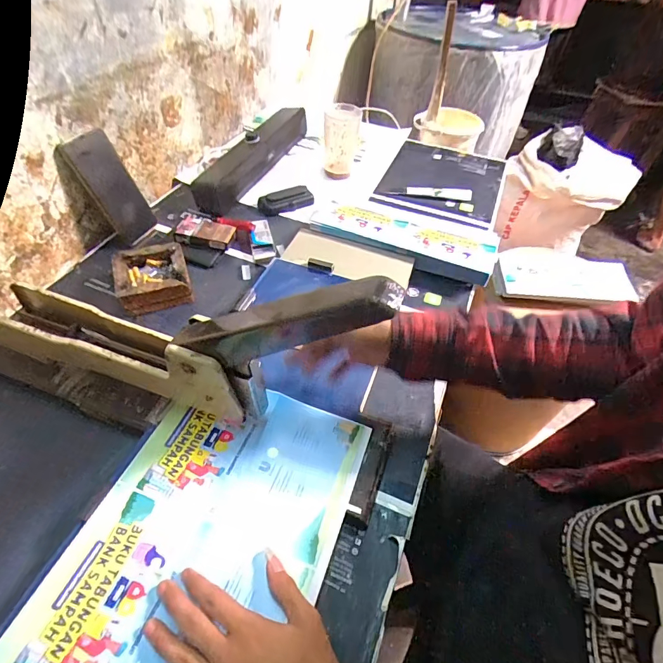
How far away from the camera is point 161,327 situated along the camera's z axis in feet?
1.93

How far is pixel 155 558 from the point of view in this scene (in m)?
0.36

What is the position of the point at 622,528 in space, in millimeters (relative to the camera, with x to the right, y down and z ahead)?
(206, 140, 282)

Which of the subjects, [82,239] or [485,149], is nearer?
[82,239]

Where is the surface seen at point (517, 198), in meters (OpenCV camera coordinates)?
(0.685, -0.489, 1.462)

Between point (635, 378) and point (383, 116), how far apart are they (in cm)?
90.8

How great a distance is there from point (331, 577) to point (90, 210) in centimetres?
63.3

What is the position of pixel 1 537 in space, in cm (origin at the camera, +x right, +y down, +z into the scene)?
(-33.4, 20.8, 40.1)

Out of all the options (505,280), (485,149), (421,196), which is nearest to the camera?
(421,196)

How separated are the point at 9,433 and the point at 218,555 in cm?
29.4

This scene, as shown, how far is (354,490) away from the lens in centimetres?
40.8

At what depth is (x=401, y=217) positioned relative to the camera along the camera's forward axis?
71.5 cm

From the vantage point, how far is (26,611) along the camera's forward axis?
12.81 inches

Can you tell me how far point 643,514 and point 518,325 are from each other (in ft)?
0.55

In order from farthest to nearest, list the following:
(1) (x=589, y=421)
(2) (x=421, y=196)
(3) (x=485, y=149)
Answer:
(3) (x=485, y=149) > (2) (x=421, y=196) > (1) (x=589, y=421)

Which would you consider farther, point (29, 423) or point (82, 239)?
point (82, 239)

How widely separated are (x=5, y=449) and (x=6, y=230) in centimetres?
30.1

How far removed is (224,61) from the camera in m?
0.83

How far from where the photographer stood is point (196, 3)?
702 millimetres

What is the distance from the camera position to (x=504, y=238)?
5.214 ft

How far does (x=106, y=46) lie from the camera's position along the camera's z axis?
0.59 meters

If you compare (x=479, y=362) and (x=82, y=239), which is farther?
(x=82, y=239)

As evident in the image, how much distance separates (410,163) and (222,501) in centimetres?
80.8
